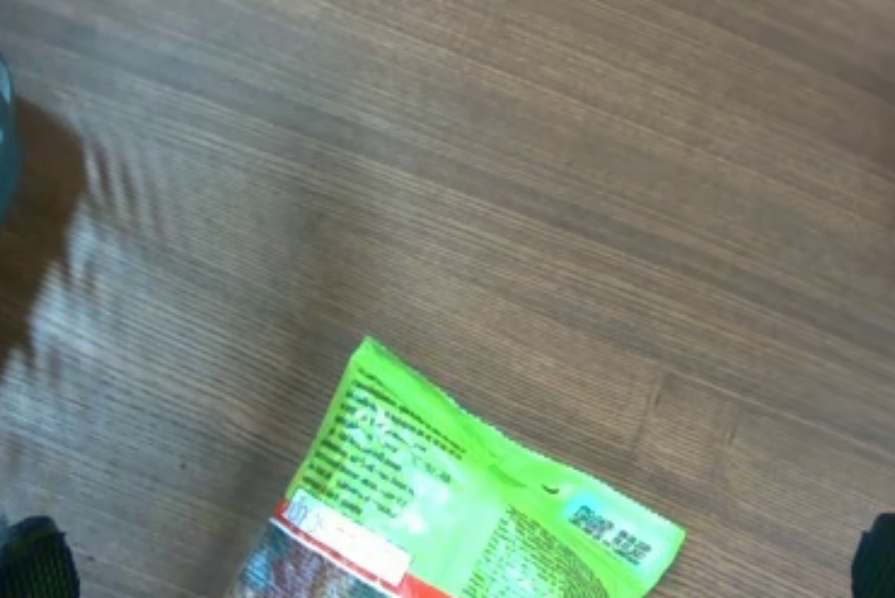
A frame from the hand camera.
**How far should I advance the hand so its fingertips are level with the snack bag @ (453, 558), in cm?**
13.0 centimeters.

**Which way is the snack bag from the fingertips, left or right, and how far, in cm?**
Left 0.4 centimeters.

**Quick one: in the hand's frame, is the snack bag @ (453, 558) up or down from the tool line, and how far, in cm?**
Down 13.1 centimeters.

